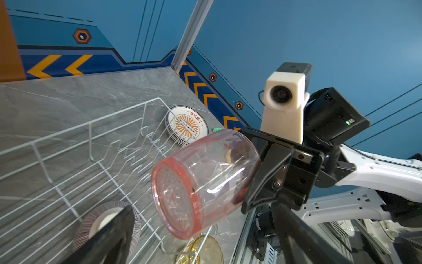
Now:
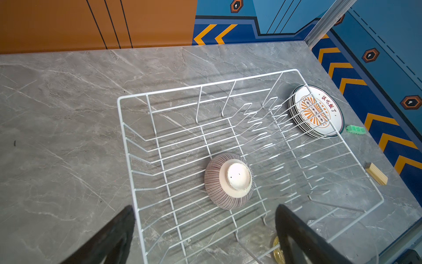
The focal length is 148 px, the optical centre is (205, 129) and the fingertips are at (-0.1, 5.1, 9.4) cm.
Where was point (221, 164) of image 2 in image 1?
[90, 225]
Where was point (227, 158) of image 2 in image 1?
[98, 213]
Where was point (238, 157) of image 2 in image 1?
[114, 204]
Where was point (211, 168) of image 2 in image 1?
[80, 236]
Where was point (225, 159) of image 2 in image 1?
[95, 217]
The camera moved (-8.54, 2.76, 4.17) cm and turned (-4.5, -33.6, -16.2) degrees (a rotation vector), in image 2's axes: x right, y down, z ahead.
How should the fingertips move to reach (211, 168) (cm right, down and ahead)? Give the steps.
In image 1: (80, 236)
Lens distortion: small
With the camera's turn undone = (80, 236) rotated by (4.5, 33.6, 16.2) degrees = (174, 178)
Disparity in x = 174 - 211 = -37 px
Pixels from centre = 174 - 205 = -31 px
Depth = (focal length * move right - pixels from centre * move ahead) / disparity = (148 * (-8.54) - (-31) * 4.17) / (-37) = (-1263.92 - (-129.27)) / (-37) = -1134.65 / (-37) = 30.7 cm
Right of the camera ~ 1.3 cm
Down from the camera ~ 7.6 cm
Offset = (right, down, depth) - fingertips = (1.3, 7.6, 30.7) - (-0.1, 5.1, 9.4) = (1.4, 2.5, 21.3) cm
Between the fingers? no
